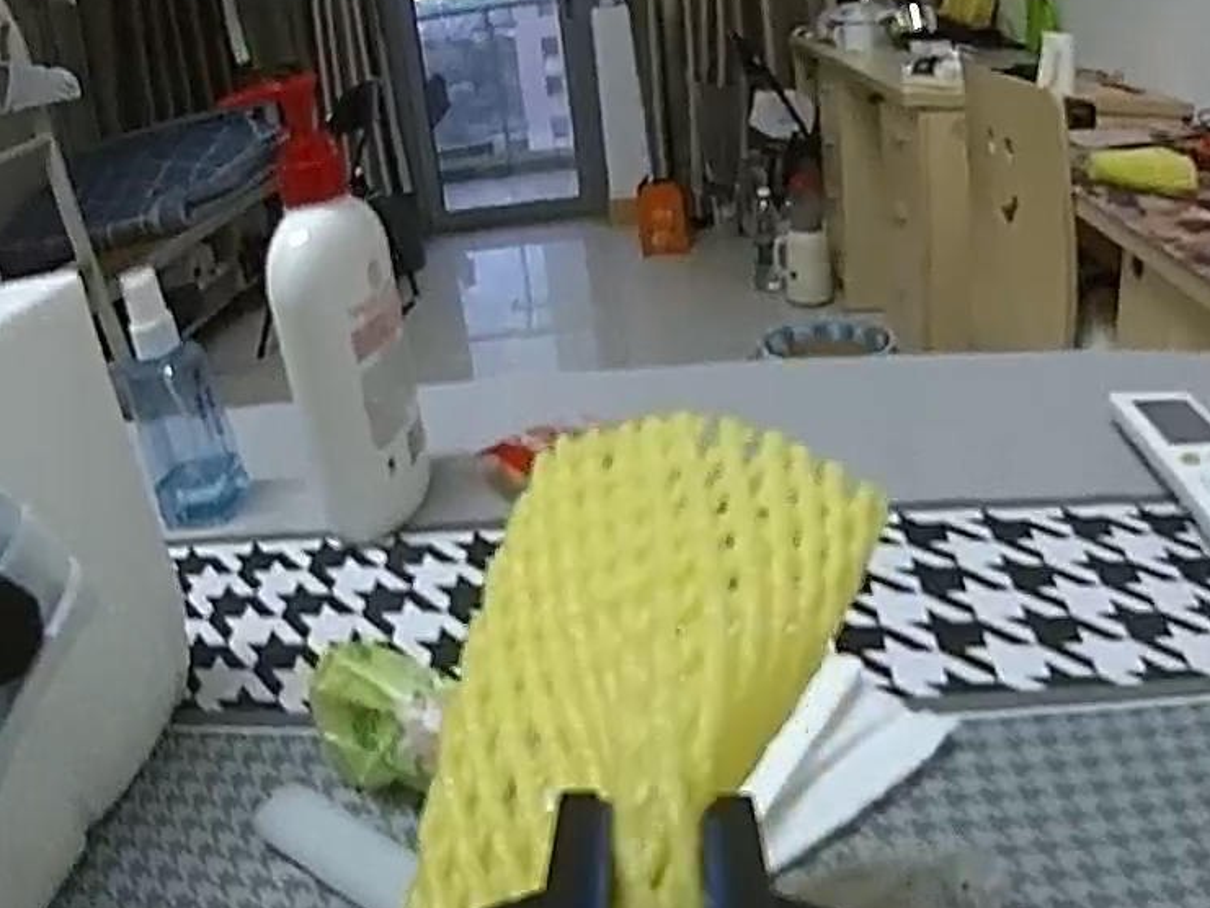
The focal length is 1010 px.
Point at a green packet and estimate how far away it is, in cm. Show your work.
Position in the image: (368, 721)
Endpoints: (361, 790), (387, 642)
Size in pixels = √((387 − 361)² + (790 − 642)²) = 150 px
Actual size ≈ 4.7 cm
Distance = focal length × actual size / size in pixels = 1010 × 4.7 / 150 = 31.6 cm
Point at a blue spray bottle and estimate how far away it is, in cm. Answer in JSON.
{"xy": [172, 418], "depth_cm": 43.8}
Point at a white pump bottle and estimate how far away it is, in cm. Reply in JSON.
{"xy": [343, 369], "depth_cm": 38.9}
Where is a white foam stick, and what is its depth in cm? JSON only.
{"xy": [343, 859], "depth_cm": 26.6}
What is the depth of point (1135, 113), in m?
1.563
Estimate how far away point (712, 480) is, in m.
0.163
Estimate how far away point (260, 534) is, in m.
0.447
